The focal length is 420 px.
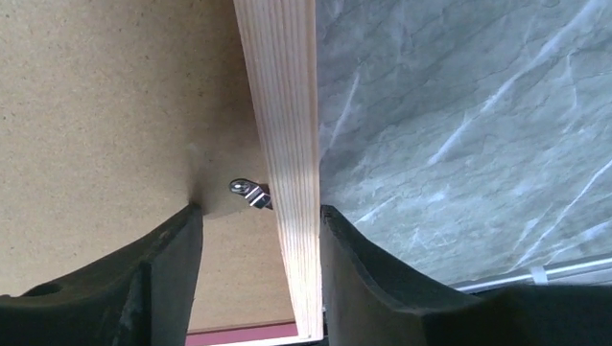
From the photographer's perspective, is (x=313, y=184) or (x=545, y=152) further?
(x=545, y=152)

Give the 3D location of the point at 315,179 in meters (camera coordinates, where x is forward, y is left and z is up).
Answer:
(0.128, -0.002, -0.002)

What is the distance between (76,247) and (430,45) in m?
0.149

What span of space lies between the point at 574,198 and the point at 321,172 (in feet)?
0.409

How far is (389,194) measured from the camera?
176mm

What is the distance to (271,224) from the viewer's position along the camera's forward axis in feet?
0.552

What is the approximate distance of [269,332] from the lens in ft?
0.876

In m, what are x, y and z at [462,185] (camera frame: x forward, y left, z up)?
(0.178, -0.064, -0.005)

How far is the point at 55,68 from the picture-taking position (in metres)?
0.099

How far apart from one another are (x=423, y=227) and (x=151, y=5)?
0.519 ft

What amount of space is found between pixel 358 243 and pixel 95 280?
6.0 cm

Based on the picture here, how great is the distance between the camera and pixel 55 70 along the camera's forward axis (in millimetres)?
100

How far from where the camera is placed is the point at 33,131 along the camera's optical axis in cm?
11.4

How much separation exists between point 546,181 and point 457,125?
2.61 inches

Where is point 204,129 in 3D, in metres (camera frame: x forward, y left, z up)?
(0.121, 0.030, 0.013)

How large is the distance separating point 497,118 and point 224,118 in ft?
0.304

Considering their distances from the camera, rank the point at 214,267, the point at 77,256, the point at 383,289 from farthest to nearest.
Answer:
1. the point at 214,267
2. the point at 77,256
3. the point at 383,289

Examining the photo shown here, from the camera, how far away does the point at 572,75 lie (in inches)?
5.29

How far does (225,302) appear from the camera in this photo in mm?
232

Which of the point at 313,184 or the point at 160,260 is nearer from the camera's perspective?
the point at 160,260

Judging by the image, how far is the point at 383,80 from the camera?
0.410 ft

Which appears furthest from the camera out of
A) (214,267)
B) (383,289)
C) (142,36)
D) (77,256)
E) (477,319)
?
(214,267)

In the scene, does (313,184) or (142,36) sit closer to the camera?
(142,36)
